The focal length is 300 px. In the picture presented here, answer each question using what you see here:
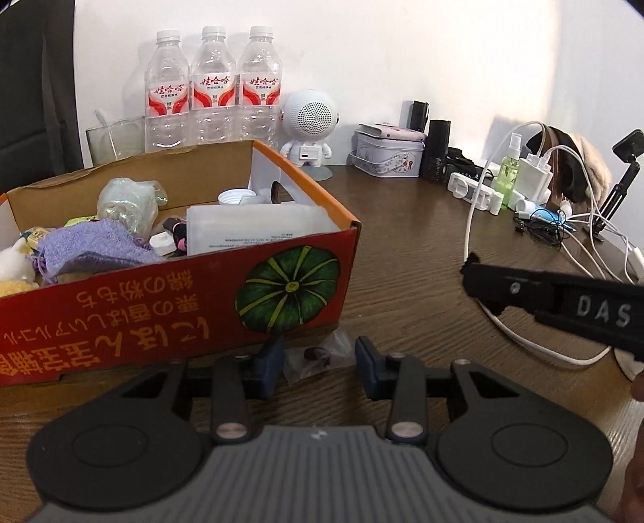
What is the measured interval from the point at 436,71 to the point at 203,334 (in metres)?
0.600

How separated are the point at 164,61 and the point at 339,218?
0.341 m

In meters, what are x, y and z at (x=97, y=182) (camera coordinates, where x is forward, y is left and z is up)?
(0.245, 0.237, 0.092)

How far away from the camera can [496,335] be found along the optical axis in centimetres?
19.4

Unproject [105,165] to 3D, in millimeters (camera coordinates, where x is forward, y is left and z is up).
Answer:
(243, 226, 110)

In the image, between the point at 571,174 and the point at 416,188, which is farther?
the point at 571,174

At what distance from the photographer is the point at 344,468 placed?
4.8 centimetres

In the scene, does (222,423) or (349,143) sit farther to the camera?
(349,143)

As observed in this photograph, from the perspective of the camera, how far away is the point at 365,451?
0.053 metres

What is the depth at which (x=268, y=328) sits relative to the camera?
16.7 centimetres

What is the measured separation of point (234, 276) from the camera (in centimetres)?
13.5

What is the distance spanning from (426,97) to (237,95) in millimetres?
367

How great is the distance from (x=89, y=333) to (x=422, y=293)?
0.741 feet

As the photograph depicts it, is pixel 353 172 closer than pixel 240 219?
No

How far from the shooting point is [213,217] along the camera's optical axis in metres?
0.154

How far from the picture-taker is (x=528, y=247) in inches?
12.76

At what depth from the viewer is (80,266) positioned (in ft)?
0.320
